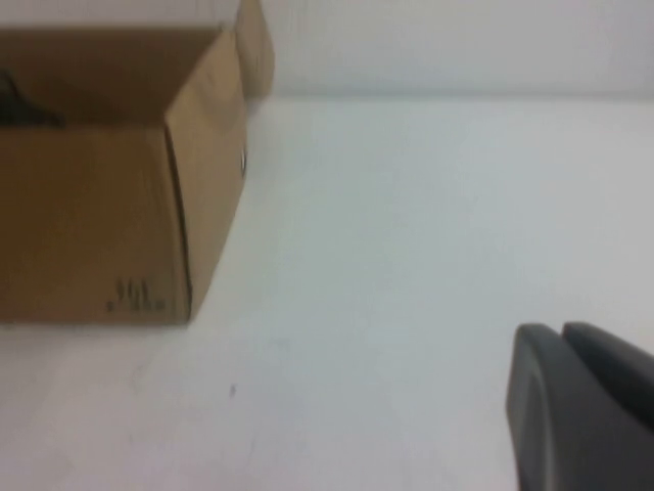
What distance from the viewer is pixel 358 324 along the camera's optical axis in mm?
396

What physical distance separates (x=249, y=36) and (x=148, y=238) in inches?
11.39

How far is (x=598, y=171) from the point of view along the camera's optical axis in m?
0.581

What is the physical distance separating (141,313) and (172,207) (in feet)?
0.275

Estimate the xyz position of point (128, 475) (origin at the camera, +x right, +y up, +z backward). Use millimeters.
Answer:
(-93, -109, -303)

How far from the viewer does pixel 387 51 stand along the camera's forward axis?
744mm

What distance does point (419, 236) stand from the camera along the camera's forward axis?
485mm

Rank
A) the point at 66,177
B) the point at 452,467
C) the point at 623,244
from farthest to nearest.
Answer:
the point at 623,244 → the point at 66,177 → the point at 452,467

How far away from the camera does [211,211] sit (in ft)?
1.462

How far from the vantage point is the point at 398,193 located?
54.6 cm

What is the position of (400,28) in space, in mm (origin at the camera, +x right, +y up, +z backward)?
(96, 264, -728)

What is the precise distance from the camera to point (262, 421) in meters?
0.330

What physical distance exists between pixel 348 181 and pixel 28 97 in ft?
0.966

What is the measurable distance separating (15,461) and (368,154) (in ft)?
1.377

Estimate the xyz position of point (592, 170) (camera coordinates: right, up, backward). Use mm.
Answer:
(258, 77, -583)

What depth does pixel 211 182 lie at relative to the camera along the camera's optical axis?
0.444 metres

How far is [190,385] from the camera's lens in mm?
353

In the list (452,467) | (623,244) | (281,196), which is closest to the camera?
(452,467)

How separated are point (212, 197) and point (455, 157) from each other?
0.899 feet

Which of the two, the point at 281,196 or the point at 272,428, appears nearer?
the point at 272,428

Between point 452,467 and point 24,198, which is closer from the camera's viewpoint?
point 452,467

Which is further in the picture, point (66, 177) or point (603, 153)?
point (603, 153)

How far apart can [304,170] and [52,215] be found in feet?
0.887
